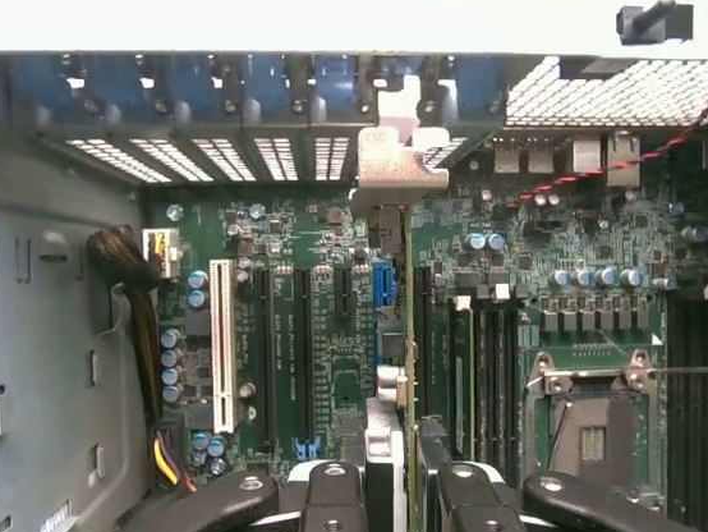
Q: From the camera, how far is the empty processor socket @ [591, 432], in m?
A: Approximately 0.270 m
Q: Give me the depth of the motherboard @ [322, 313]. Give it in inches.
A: Approximately 10.4 in
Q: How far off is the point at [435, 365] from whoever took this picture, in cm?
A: Approximately 26.5 cm
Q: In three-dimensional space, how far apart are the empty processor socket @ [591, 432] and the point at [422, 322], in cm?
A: Approximately 11.3 cm
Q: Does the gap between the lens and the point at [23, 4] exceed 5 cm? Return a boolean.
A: True
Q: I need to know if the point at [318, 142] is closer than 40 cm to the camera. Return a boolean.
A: True
